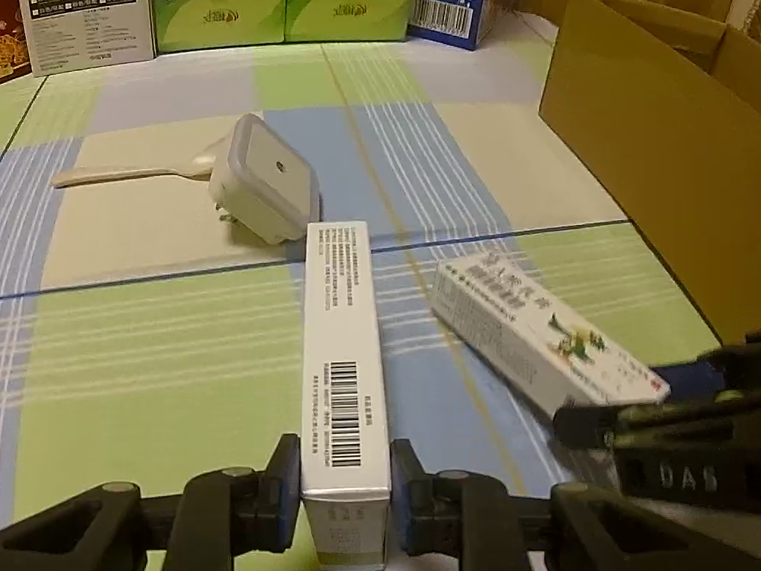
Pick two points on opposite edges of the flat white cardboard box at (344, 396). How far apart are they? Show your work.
Actual size ≈ 2.4 cm
Opposite edges: (302, 398), (385, 396)
Size in pixels = sqrt((385 - 302)^2 + (398 - 396)^2) = 83 px
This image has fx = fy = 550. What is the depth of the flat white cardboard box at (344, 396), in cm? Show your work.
Distance from the camera = focal length * actual size / size in pixels = 550 * 2.4 / 83 = 15.9 cm
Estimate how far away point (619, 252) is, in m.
0.334
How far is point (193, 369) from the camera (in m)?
0.252
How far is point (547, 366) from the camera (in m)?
0.221
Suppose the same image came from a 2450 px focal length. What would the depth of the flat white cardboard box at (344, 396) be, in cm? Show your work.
Distance from the camera = focal length * actual size / size in pixels = 2450 * 2.4 / 83 = 70.8 cm
